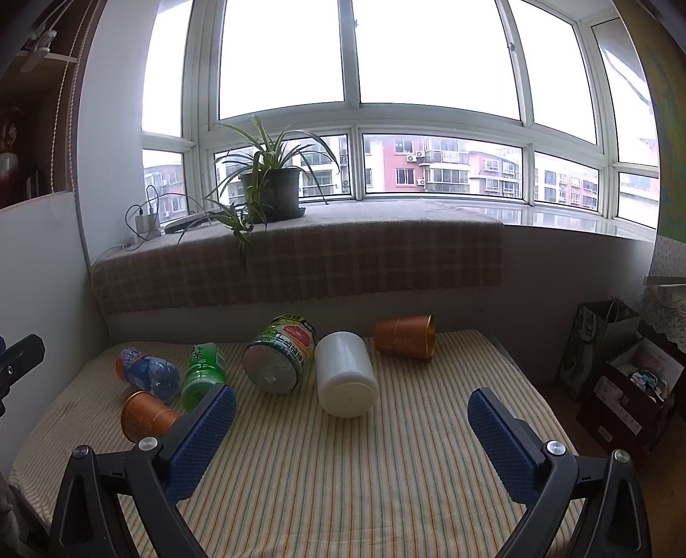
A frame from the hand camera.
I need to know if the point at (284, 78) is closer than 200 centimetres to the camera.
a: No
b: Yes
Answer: b
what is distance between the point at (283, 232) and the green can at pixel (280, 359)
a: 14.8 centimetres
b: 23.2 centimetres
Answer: b
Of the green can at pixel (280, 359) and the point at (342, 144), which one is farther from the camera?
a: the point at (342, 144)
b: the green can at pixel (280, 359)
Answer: a
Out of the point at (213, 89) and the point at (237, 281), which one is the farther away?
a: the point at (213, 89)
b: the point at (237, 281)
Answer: a
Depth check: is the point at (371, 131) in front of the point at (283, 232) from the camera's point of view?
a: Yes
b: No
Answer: b
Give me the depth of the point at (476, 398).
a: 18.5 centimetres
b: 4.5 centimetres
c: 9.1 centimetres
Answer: c
